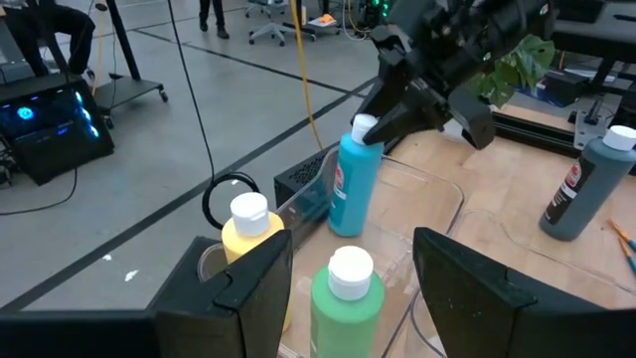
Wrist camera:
To avoid crossing, the arm entering from the image's left edge should take which object, the white cap at (352, 262) or the yellow bottle at (254, 223)? The yellow bottle.
If the yellow bottle at (254, 223) should be pushed toward the white cap at (352, 262), do the fingers go on its left or right side in the camera image? Left.
If the robot collected items in top-down order as shown in the photo, which of the yellow bottle at (254, 223) or the green bottle at (348, 287) would be collected later? The green bottle.
